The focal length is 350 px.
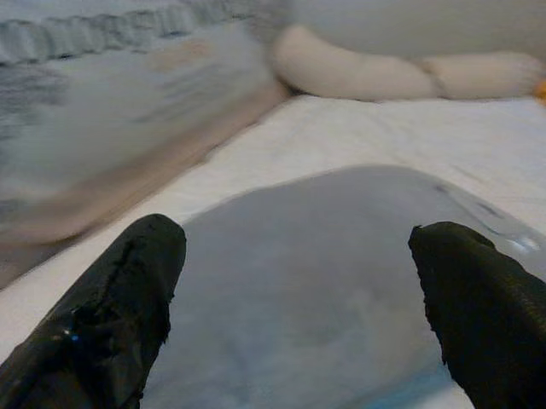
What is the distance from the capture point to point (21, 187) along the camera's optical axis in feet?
1.565

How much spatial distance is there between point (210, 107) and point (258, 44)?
0.929 ft

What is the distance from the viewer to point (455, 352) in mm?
81

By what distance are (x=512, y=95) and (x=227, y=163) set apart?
0.744 metres

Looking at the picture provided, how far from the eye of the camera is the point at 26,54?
483 millimetres

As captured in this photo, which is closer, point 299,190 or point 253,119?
point 299,190

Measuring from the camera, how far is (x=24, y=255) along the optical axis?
47.5cm

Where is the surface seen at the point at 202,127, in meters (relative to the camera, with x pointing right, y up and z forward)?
(-0.144, 0.167, 0.763)

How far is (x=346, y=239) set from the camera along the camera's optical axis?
25.9 cm

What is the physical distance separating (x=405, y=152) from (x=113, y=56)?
55.8 centimetres

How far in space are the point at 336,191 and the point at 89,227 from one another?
40.4 cm

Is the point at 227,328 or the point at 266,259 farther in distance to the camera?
the point at 266,259

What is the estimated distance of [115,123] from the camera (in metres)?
0.590

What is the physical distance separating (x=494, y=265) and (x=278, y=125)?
2.705 ft

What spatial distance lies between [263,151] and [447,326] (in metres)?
0.686

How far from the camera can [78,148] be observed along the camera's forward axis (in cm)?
54.1

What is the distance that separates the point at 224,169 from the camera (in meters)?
0.693

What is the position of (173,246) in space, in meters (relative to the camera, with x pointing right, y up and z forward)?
(-0.025, -0.011, 0.094)

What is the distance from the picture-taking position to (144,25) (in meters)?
0.640

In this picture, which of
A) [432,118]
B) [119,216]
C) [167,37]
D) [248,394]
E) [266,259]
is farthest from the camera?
[432,118]

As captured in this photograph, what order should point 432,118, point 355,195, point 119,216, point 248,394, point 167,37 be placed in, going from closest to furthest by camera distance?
point 248,394, point 355,195, point 119,216, point 167,37, point 432,118

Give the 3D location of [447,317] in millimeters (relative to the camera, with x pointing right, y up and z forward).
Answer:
(43, -27, 84)

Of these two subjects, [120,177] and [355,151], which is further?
[355,151]
